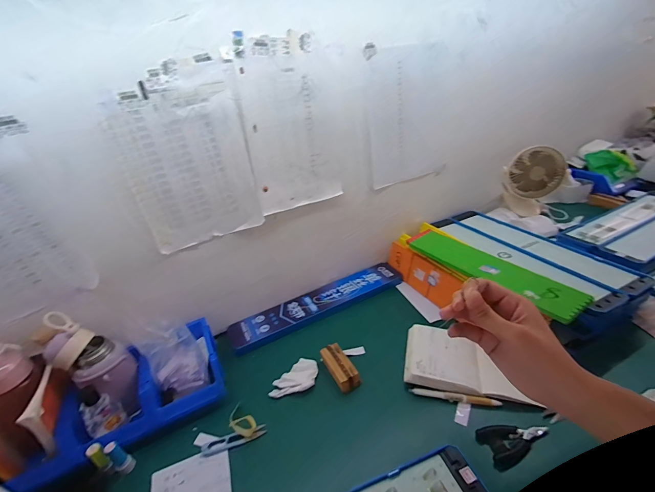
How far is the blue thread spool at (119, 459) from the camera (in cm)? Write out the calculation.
Edges: (105, 445), (131, 471)
Real size ≈ 5.7 cm
Apparent size = √((131 - 105)² + (471 - 445)²) = 37 px
Focal length ≈ 320 px
Depth = focal length × real size / apparent size = 320 × 5.7 / 37 = 49.3 cm
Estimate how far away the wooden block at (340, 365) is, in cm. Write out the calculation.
Edges: (327, 345), (354, 389)
Real size ≈ 9.7 cm
Apparent size = √((354 - 327)² + (389 - 345)²) = 52 px
Depth = focal length × real size / apparent size = 320 × 9.7 / 52 = 59.7 cm
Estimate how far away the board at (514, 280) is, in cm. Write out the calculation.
Edges: (410, 239), (582, 311)
Real size ≈ 38.6 cm
Apparent size = √((582 - 410)² + (311 - 239)²) = 186 px
Depth = focal length × real size / apparent size = 320 × 38.6 / 186 = 66.4 cm
